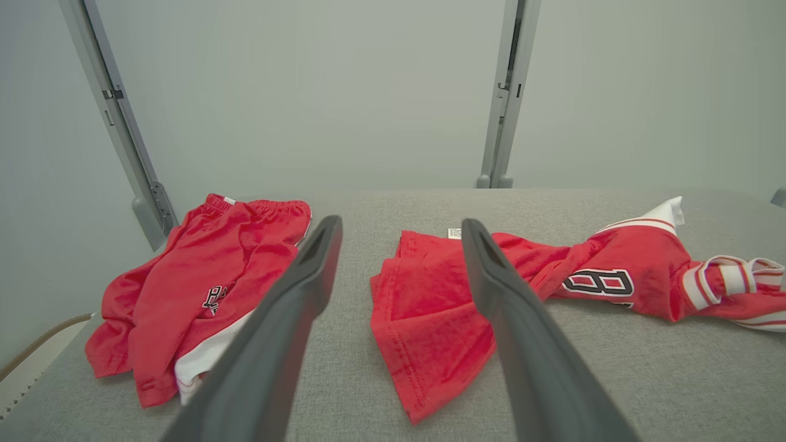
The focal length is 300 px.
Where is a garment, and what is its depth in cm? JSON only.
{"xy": [181, 298], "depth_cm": 26.0}
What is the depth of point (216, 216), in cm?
41.8
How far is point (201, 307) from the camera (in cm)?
24.7
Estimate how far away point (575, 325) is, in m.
0.273
